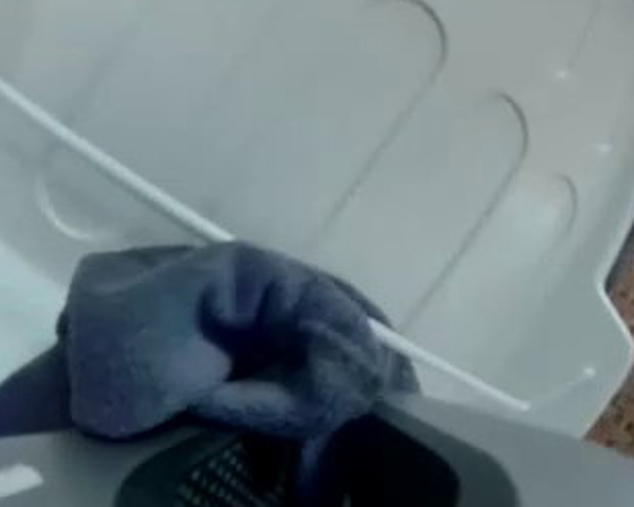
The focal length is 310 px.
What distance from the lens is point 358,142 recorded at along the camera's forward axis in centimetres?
11.6

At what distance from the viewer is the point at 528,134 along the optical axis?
0.419 ft

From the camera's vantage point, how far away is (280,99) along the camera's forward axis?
0.11 metres

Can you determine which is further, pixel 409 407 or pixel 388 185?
pixel 388 185

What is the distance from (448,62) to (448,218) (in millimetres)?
68

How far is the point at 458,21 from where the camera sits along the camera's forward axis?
10.8 centimetres

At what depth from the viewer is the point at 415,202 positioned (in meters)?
0.13

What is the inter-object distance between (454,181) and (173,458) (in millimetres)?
140

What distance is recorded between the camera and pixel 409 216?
128mm

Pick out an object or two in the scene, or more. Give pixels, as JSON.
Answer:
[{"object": "bunched blue cloth", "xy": [214, 341]}]

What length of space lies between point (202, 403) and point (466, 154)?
137 millimetres

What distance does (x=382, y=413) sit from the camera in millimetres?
82

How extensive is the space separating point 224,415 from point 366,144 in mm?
105

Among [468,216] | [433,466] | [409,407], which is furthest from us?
[468,216]

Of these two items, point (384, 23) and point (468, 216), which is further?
point (468, 216)

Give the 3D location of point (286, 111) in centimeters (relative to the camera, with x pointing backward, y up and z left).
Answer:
(-10.8, 5.3, 1.2)

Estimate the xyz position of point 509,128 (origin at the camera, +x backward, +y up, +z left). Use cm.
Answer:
(-12.5, 5.8, -9.1)

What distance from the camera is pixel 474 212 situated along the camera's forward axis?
5.24 inches
